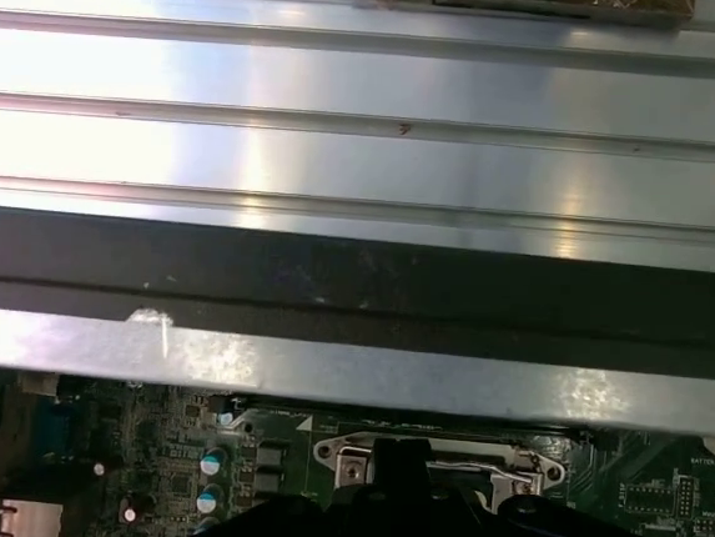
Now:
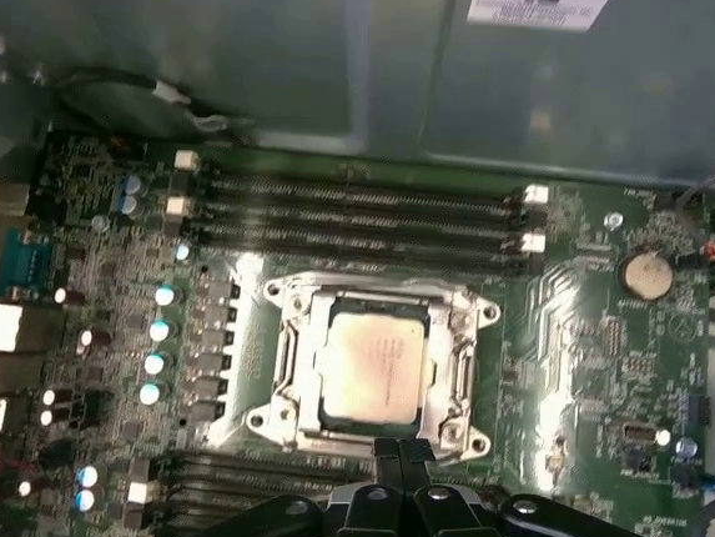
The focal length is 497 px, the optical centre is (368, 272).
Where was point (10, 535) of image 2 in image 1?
out of view
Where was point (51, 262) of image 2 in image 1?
[85, 422]
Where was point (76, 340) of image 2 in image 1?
[118, 507]
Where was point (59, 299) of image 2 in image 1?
[97, 472]
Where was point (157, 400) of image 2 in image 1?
out of view
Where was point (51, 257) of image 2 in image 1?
[85, 417]
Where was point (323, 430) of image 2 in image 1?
out of view
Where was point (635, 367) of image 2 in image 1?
[708, 528]
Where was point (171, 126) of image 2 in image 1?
hidden
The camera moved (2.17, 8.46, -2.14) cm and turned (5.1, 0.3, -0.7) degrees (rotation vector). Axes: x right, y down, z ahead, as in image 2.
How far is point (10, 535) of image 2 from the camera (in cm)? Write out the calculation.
In image 1: out of view, so can't triangulate
Depth ≈ 20.8 cm
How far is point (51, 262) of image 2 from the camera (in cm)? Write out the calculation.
In image 1: (85, 422)
Lens distortion: small
With the camera's turn undone = (85, 422) rotated by (-5.1, -0.3, 0.7) degrees = (70, 469)
Disparity in y = 469 − 262 = 207 px
Pixels from centre = 469 − 272 = 197 px
Depth = (focal length × move down − pixels from centre × move ahead) ÷ disparity = (497 × 8.46 − 197 × (-2.14)) ÷ 207 = (4204.62 − (-421.58)) ÷ 207 = 4626.2 ÷ 207 = 22.3 cm
